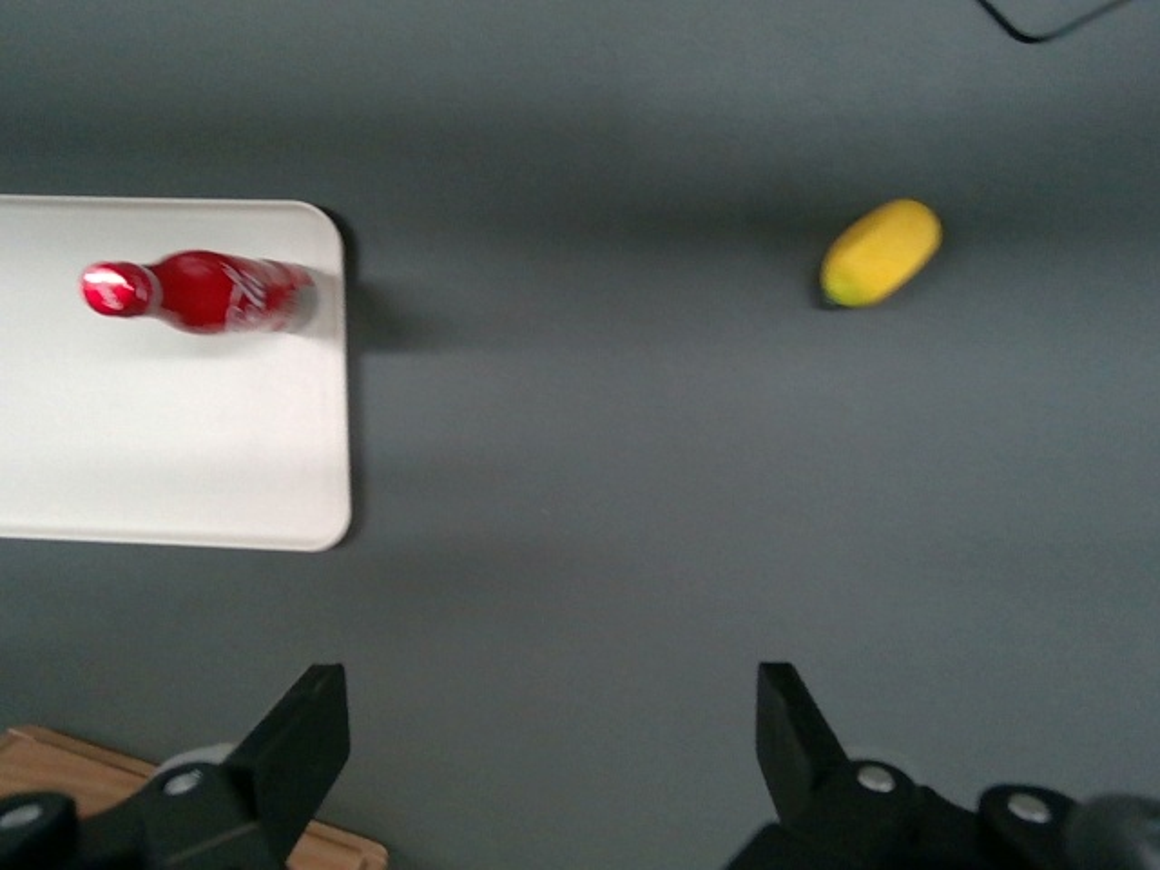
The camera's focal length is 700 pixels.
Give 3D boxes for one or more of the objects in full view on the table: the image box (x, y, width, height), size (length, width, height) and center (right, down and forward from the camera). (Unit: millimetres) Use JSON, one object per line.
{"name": "yellow mango", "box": [821, 199, 121, 107], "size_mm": [82, 50, 47], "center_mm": [201, -124, 480]}

